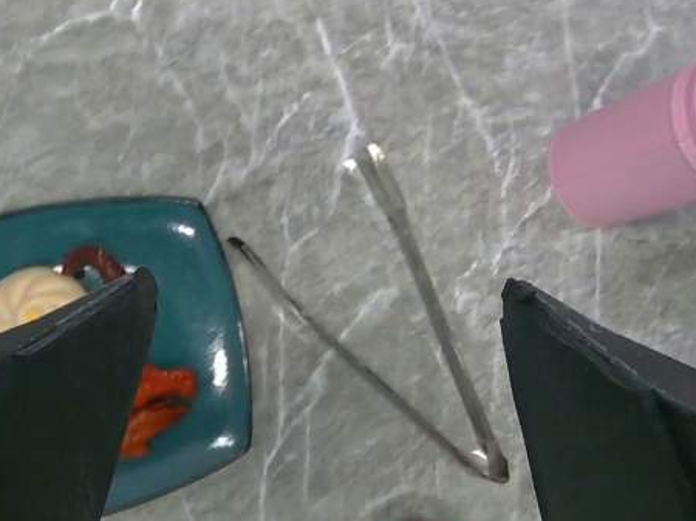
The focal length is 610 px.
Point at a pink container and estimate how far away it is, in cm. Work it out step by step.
Pixel: (619, 160)
Endpoints: (651, 86), (690, 203)
Size in the image = sqrt((690 - 651)^2 + (203 - 86)^2) = 123 px
True size ≈ 9.4 cm
Distance from the camera = focal length * true size / size in the image = 610 * 9.4 / 123 = 46.6 cm
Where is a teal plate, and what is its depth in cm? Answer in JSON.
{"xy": [161, 234], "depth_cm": 39.2}
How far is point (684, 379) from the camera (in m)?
0.086
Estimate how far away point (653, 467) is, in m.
0.075
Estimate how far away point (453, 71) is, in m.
0.532
